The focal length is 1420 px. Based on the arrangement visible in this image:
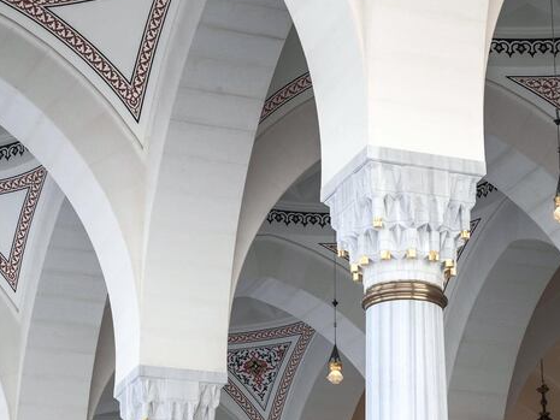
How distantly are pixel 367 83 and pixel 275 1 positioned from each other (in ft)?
9.24

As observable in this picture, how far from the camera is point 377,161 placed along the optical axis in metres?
6.08

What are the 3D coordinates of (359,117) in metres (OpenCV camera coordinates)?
(0.35, -0.41, 6.19)

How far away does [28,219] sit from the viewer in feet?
39.5

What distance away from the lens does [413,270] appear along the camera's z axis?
6056 millimetres

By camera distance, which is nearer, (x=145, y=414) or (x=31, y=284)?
(x=145, y=414)

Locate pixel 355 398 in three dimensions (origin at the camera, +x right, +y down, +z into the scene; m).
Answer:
(0.83, 2.07, 15.52)

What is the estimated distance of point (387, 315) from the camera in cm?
597

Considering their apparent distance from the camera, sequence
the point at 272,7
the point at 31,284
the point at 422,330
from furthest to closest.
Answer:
the point at 31,284 > the point at 272,7 > the point at 422,330

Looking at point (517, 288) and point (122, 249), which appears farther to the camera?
point (517, 288)

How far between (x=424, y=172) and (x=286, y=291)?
307 inches

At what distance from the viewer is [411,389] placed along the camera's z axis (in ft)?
19.0

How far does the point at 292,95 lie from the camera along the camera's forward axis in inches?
400

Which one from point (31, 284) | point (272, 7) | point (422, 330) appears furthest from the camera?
point (31, 284)

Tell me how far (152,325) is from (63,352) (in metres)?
2.98

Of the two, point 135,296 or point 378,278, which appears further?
point 135,296

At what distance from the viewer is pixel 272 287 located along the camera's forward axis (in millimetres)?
13863

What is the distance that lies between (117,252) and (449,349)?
4.36 metres

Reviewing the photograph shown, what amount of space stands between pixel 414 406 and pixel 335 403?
31.5 ft

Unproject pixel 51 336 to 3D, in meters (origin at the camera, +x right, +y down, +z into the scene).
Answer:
(-1.91, 1.05, 11.90)

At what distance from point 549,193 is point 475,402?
289 centimetres

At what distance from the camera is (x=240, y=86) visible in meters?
9.21

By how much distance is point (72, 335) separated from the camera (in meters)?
12.0
